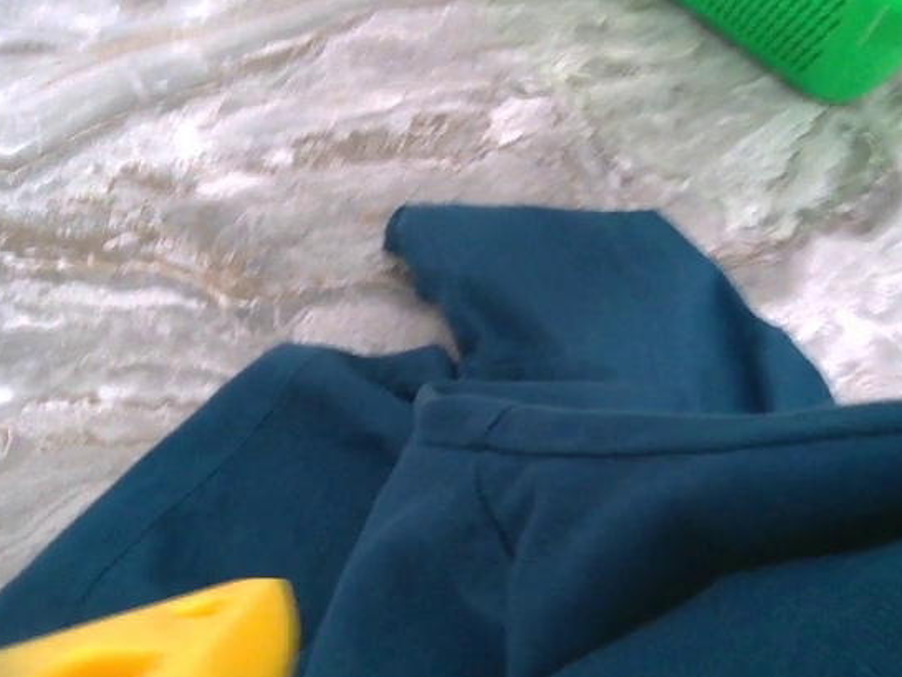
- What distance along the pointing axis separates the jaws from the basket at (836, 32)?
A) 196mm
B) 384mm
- B
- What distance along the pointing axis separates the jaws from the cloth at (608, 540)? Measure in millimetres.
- 12mm
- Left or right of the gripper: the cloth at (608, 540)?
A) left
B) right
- B
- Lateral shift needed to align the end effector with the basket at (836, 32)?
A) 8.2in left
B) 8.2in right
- B
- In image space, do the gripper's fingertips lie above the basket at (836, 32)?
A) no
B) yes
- A
